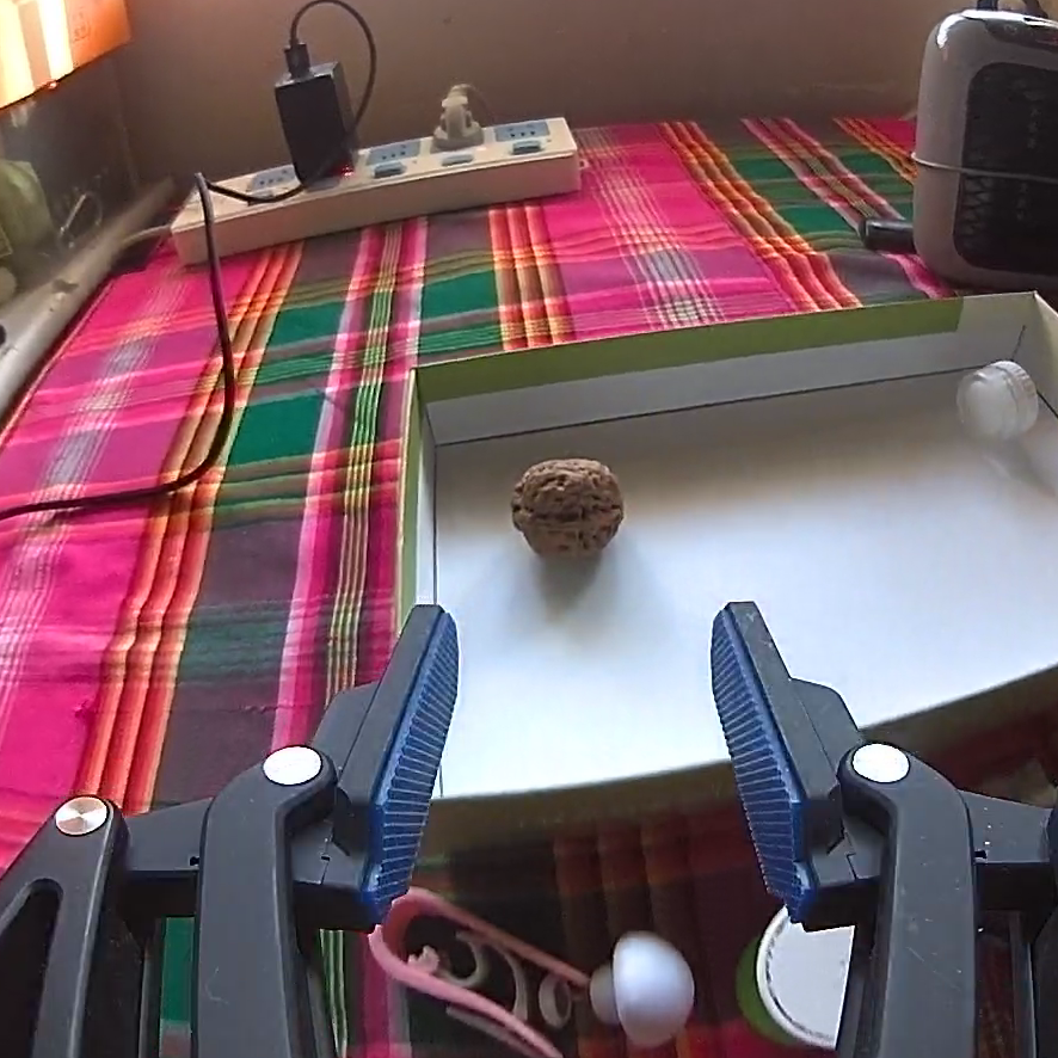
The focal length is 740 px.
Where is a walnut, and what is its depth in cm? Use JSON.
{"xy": [565, 505], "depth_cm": 20.0}
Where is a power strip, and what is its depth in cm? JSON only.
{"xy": [524, 160], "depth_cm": 39.9}
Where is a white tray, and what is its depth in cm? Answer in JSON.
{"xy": [797, 467], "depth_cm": 23.5}
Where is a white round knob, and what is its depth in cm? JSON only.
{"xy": [644, 990], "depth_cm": 10.8}
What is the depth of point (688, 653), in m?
0.189
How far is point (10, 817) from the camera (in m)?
0.149
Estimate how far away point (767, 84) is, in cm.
54.3
